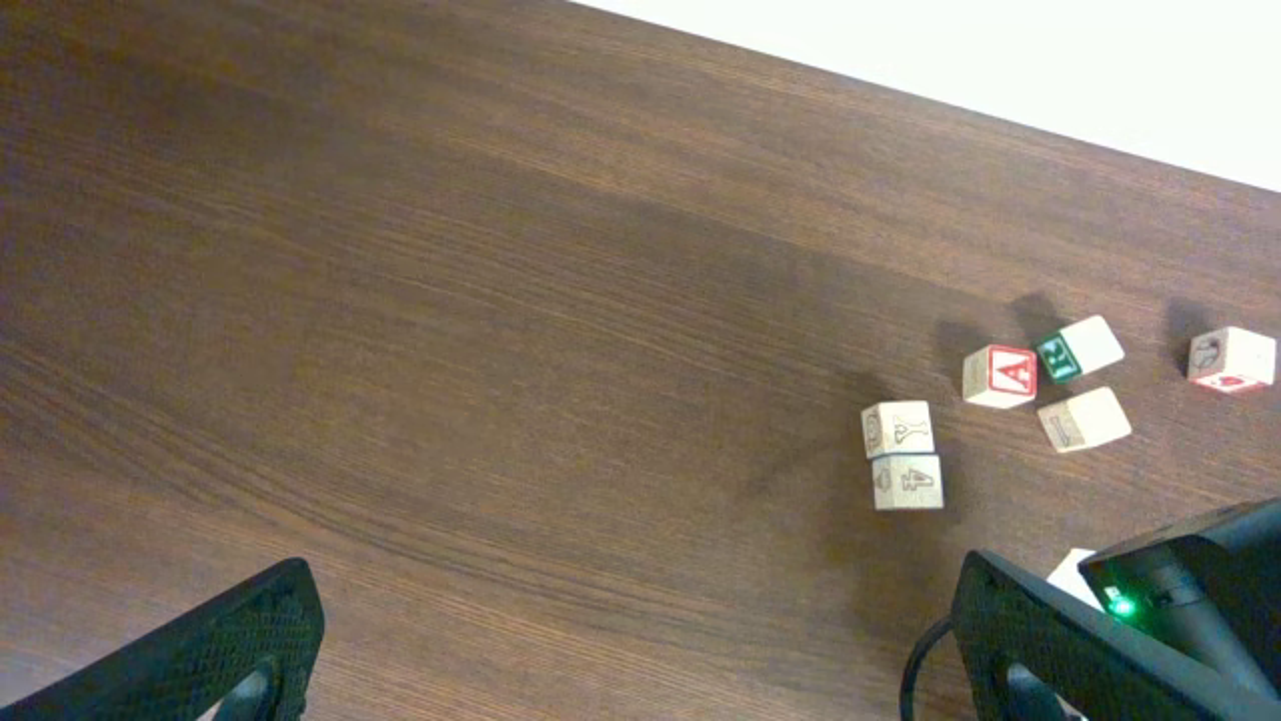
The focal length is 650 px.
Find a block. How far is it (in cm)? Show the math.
Position in the image: (1083, 421)
Edges: (1076, 398), (1093, 445)
Size in the image = √((1093 - 1076)² + (445 - 398)²) = 50 px
Actual size ≈ 2.9 cm
Depth = focal length · actual size / size in the image = 650 · 2.9 / 50 = 37.7 cm
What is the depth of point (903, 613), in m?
0.385
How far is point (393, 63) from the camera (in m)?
0.476
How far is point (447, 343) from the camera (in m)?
0.420
